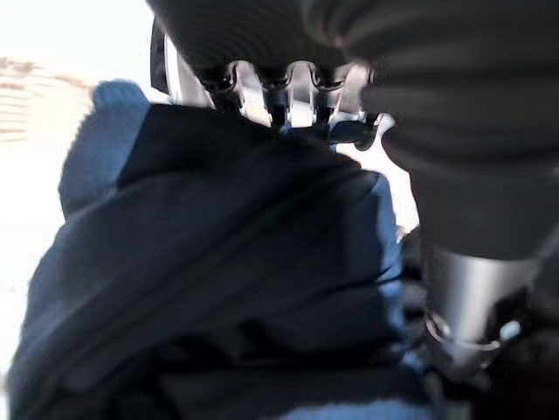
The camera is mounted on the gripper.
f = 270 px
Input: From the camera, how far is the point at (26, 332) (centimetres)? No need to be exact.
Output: 7
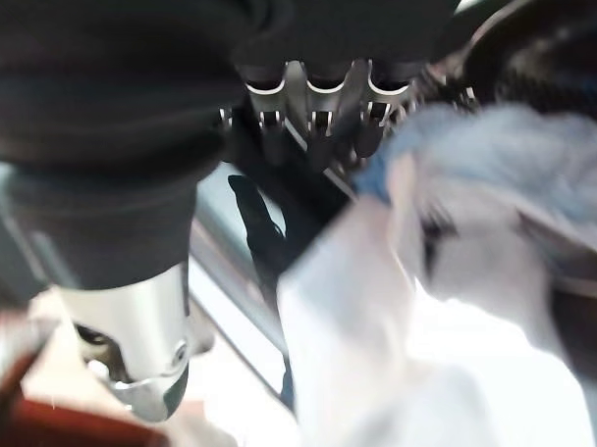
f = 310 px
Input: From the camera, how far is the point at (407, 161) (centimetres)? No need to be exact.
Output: 19
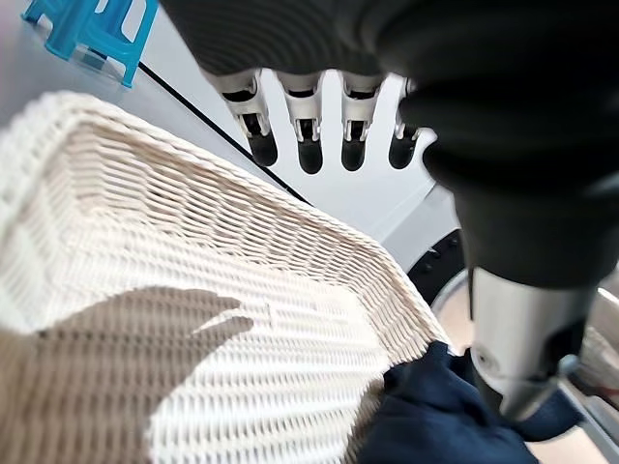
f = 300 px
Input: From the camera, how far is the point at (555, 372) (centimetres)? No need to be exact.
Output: 7
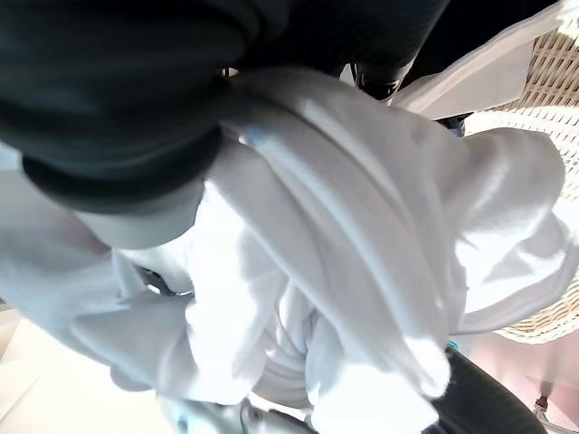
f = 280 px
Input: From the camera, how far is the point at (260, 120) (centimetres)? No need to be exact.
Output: 7
